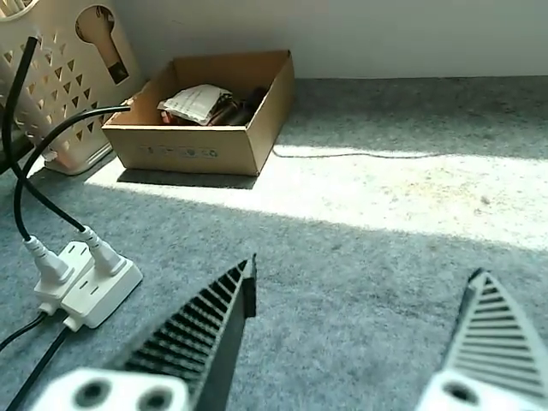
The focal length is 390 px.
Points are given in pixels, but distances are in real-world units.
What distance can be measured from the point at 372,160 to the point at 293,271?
130 millimetres

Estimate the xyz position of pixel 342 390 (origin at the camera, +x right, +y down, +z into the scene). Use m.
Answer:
(0.036, 0.096, 0.201)

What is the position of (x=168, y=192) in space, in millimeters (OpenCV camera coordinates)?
(-96, -13, 353)

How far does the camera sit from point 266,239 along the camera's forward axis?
0.288 m

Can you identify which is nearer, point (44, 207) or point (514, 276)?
point (514, 276)

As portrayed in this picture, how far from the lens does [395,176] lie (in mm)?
313

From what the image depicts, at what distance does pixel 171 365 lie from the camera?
83 mm

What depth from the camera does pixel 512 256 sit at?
0.787ft

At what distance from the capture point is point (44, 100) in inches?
13.70

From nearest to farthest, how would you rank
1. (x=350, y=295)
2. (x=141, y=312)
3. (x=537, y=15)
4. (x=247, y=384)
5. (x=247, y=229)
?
1. (x=247, y=384)
2. (x=350, y=295)
3. (x=141, y=312)
4. (x=247, y=229)
5. (x=537, y=15)

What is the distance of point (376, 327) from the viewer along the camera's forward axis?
22.3cm

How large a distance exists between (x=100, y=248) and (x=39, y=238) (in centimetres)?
11.9

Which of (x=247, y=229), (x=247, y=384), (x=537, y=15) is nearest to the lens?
(x=247, y=384)

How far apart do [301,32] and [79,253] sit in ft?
1.055

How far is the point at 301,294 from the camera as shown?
0.248 meters

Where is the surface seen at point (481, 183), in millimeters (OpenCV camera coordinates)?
(155, -17, 290)

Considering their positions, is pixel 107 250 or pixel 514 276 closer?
pixel 514 276

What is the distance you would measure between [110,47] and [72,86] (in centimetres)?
6.2

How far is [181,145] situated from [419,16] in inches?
10.47

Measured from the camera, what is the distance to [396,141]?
345mm

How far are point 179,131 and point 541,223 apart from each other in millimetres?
279

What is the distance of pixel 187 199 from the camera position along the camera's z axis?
1.117 feet

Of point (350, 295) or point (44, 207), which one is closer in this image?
point (350, 295)
